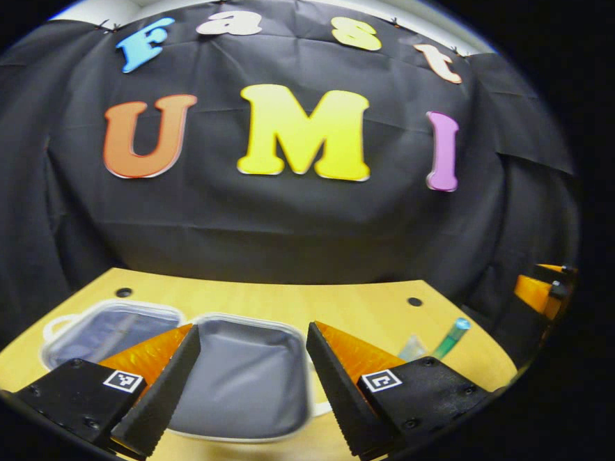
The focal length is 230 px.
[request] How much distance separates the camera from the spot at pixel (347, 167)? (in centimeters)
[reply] 56.4 centimeters.
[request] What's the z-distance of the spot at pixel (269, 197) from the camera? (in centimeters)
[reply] 54.4 centimeters.
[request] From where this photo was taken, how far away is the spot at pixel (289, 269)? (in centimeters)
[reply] 61.5 centimeters.
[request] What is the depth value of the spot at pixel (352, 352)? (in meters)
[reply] 0.104 meters.
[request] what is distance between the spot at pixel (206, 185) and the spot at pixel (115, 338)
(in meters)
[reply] 0.452 meters.
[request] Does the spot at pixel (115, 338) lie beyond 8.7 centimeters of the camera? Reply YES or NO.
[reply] YES.
